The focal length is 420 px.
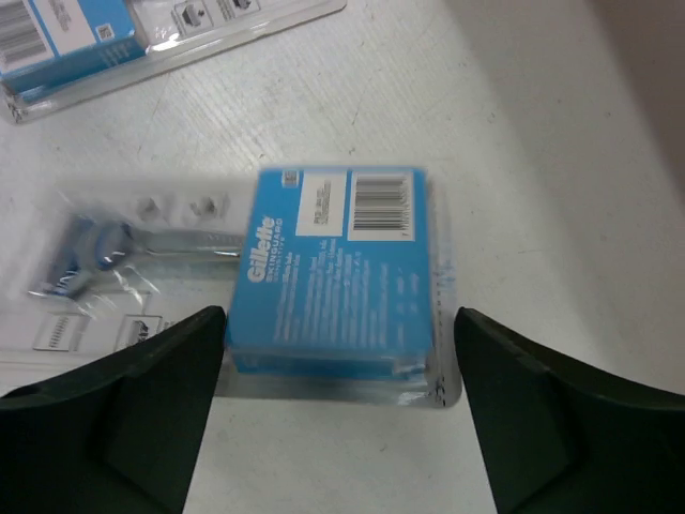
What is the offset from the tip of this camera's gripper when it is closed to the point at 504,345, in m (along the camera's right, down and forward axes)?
(0.043, 0.003, -0.048)

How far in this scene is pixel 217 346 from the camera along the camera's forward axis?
140 mm

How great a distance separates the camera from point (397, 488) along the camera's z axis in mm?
263

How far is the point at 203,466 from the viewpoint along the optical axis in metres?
0.24

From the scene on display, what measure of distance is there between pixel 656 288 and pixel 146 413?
341 mm

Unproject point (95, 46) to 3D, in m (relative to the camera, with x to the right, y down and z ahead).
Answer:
(-0.118, -0.101, 0.201)

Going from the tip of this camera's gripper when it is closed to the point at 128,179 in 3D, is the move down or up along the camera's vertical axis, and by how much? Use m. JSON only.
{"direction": "up", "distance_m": 0.060}

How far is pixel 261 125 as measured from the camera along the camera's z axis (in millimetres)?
239

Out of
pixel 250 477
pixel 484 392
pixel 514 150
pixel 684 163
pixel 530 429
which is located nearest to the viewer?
pixel 530 429

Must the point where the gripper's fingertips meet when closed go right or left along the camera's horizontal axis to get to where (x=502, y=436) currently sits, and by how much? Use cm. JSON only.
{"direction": "right", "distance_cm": 4.3}

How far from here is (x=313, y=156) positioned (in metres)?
0.25

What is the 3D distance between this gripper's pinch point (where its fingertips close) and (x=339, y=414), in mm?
131

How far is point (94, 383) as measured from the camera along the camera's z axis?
7.9 centimetres

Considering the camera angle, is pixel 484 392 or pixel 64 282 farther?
pixel 64 282

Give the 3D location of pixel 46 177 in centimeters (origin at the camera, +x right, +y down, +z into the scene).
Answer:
(-15.3, -4.1, 21.7)

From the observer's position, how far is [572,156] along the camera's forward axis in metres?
0.28

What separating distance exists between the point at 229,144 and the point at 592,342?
10.74 inches

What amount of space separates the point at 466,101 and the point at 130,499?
0.26m

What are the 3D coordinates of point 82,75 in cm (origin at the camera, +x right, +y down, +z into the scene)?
(-13.2, -9.2, 21.4)

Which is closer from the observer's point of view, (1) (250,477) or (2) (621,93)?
(1) (250,477)

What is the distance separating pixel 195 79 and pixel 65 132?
0.07 meters

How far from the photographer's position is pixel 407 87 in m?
0.26

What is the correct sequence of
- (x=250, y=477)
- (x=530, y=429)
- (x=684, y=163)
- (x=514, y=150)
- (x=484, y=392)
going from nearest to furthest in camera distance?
(x=530, y=429), (x=484, y=392), (x=250, y=477), (x=514, y=150), (x=684, y=163)

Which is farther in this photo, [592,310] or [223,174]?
[592,310]

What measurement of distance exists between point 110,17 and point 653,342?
394 millimetres

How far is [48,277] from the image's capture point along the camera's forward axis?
21.9cm

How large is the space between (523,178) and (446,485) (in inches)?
8.12
